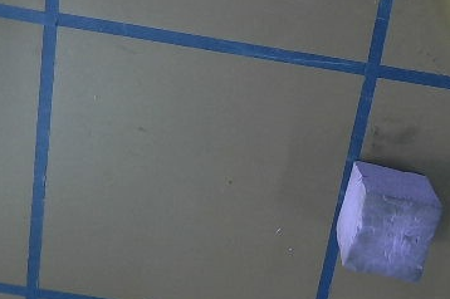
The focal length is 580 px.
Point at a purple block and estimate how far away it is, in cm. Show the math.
Pixel: (390, 215)
Edges: (377, 273), (399, 171)
Size in pixels = sqrt((399 - 377)^2 + (273 - 171)^2) = 104 px
Real size ≈ 7.8 cm
Depth = focal length * real size / size in pixels = 580 * 7.8 / 104 = 43.5 cm
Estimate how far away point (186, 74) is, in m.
0.443
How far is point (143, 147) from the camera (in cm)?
46.0
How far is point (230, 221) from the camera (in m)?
0.476
